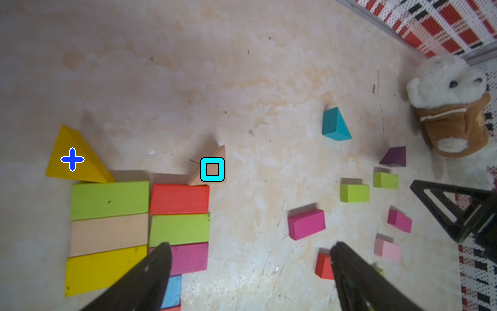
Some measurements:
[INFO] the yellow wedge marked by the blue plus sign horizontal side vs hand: left
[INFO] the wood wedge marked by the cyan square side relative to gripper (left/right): left
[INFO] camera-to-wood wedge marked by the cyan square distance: 193 millimeters
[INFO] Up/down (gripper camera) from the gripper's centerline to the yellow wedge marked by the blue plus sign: up
